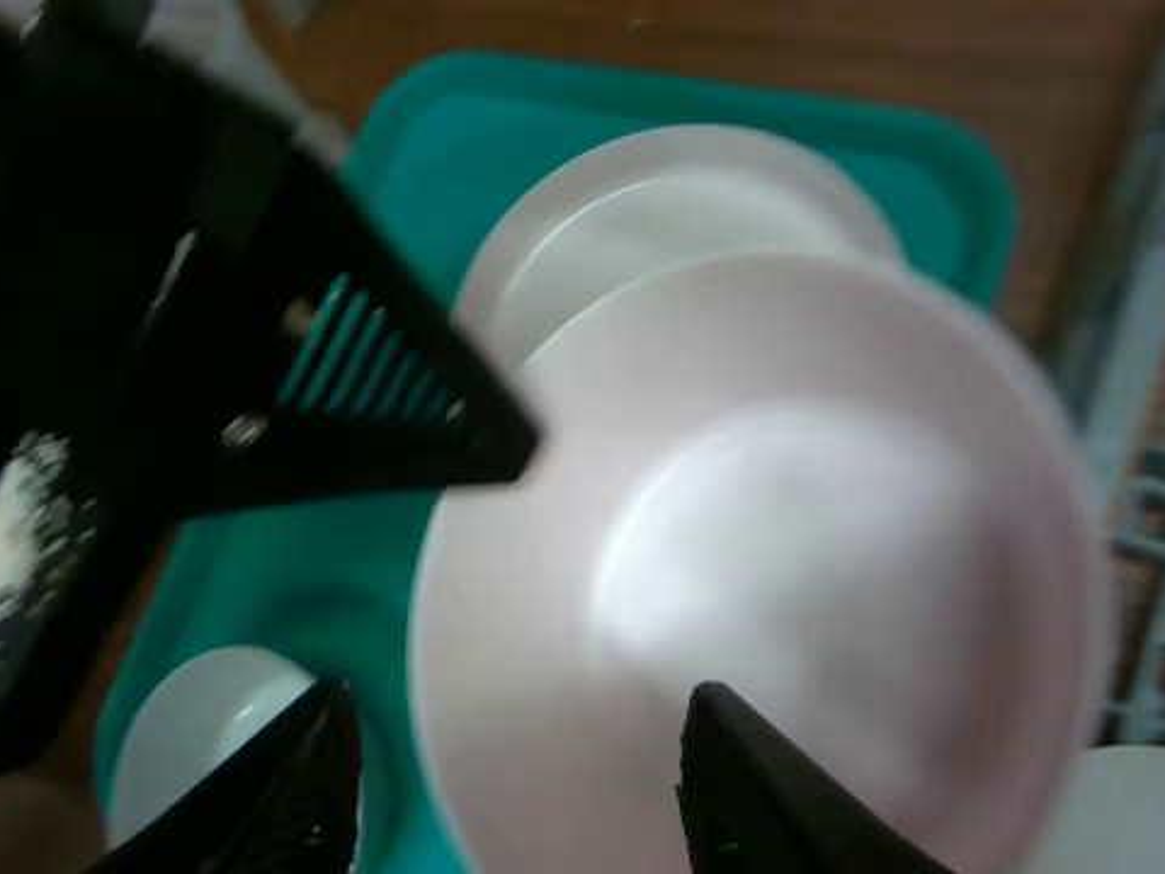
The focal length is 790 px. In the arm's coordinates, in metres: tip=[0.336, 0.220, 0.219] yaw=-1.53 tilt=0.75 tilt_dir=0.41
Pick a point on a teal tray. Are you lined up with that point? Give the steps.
Teal tray: pixel (290, 586)
Spot straight below the gripper: (646, 686)
Offset right in the image ≈ -0.195 m
Offset up in the image ≈ 0.035 m
Image right, in the arm's axes = (cos(yaw), sin(yaw)) = (cos(-1.53), sin(-1.53)) = (0.041, -0.999)
Image up, in the arm's axes = (-sin(yaw), cos(yaw)) = (0.999, 0.041)
Move = offset right * image right + offset up * image up = -0.195 * (0.041, -0.999) + 0.035 * (0.999, 0.041) = (0.027, 0.196) m
Target = tip + move = (0.336, 0.220) + (0.027, 0.196) = (0.363, 0.416) m
Length of the move = sqrt(0.027^2 + 0.196^2) = 0.198 m
Lined up (within 0.02 m)? 0.198 >= 0.02, so no
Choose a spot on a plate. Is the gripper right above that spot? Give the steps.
Plate: pixel (792, 525)
Spot straight below the gripper: (646, 686)
Offset right in the image ≈ 0.033 m
Offset up in the image ≈ 0.034 m
Image right, in the arm's axes = (cos(yaw), sin(yaw)) = (cos(-1.53), sin(-1.53)) = (0.041, -0.999)
Image up, in the arm's axes = (-sin(yaw), cos(yaw)) = (0.999, 0.041)
Move = offset right * image right + offset up * image up = 0.033 * (0.041, -0.999) + 0.034 * (0.999, 0.041) = (0.035, -0.032) m
Target = tip + move = (0.336, 0.220) + (0.035, -0.032) = (0.371, 0.188) m
Length of the move = sqrt(0.035^2 + (-0.032)^2) = 0.047 m
Lined up (within 0.02 m)? 0.047 >= 0.02, so no
